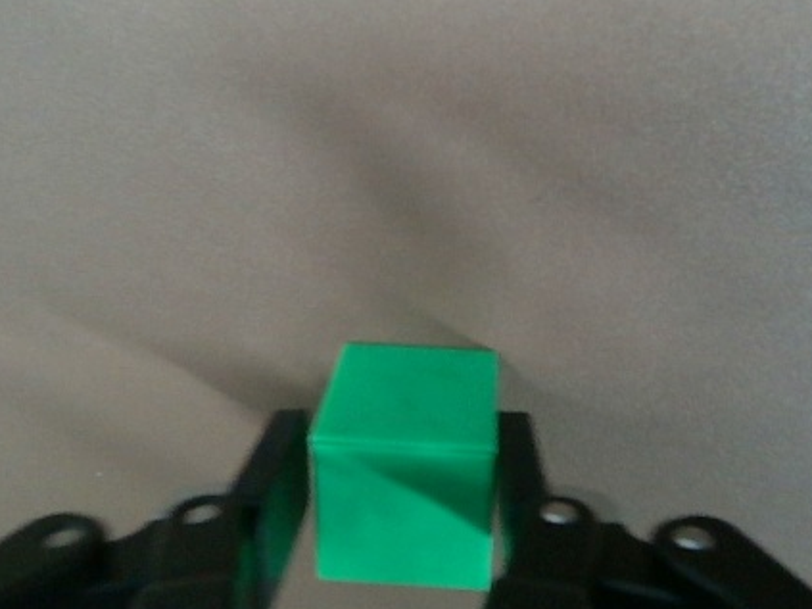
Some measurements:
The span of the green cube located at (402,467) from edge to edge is 3.3 cm.
